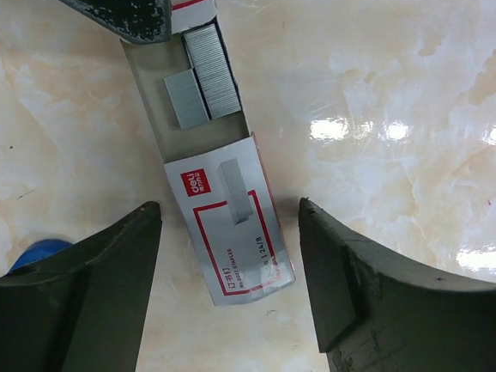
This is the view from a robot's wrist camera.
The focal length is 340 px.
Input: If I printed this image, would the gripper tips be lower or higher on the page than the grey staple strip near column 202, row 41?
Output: lower
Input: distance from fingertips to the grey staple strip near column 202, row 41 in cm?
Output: 7.1
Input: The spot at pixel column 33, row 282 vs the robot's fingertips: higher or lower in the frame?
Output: lower
